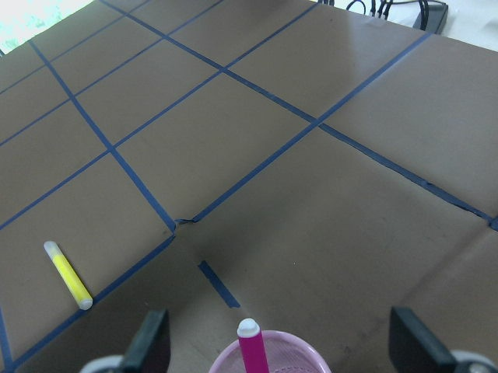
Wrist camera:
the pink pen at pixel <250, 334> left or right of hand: left
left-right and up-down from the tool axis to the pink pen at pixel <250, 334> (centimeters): left: 1.3; down: 4.7
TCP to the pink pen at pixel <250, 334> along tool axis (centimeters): 7.5
